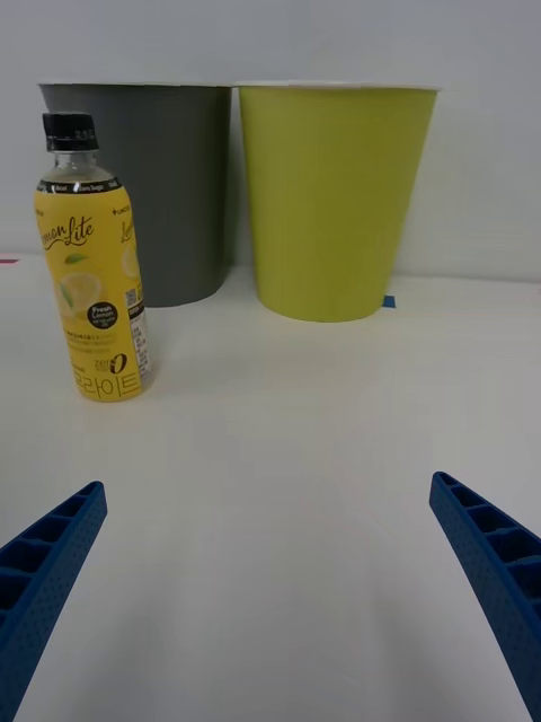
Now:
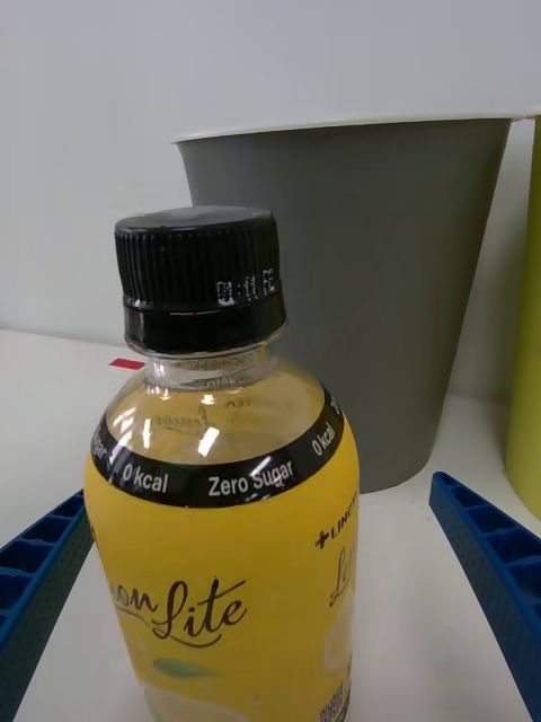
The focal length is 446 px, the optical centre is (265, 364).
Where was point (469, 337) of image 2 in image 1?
[242, 226]
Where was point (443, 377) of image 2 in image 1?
[212, 236]
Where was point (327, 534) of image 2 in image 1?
[116, 211]
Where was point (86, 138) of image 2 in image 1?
out of view
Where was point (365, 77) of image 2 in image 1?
[161, 49]
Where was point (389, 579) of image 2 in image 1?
[180, 332]
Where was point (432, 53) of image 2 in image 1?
[199, 40]
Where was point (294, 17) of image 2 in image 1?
out of view
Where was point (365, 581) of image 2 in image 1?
[167, 333]
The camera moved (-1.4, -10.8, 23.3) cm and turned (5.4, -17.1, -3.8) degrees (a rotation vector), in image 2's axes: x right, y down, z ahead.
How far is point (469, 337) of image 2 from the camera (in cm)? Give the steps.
Match in image 1: (242, 226)
Lens distortion: small
Corrected for the turn = (242, 226) rotated by (-5.4, 17.1, 3.8) degrees = (384, 271)
Parallax in x = 384 - 469 = -85 px
Pixels from centre = 384 - 265 = 119 px
Depth = (focal length * move right - pixels from centre * move ahead) / parallax = (446 * (-1.4) - 119 * 23.3) / (-85) = (-624.4 - 2772.7) / (-85) = -3397.1 / (-85) = 40.0 cm
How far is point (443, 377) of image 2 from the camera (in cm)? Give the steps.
Match in image 1: (212, 236)
Lens distortion: small
Corrected for the turn = (212, 236) rotated by (-5.4, 17.1, 3.8) degrees = (353, 281)
Parallax in y = 281 - 377 = -96 px
Pixels from centre = 281 - 364 = -83 px
Depth = (focal length * move down - pixels from centre * move ahead) / parallax = (446 * (-10.8) - (-83) * 23.3) / (-96) = (-4816.8 - (-1933.9)) / (-96) = -2882.9 / (-96) = 30.0 cm
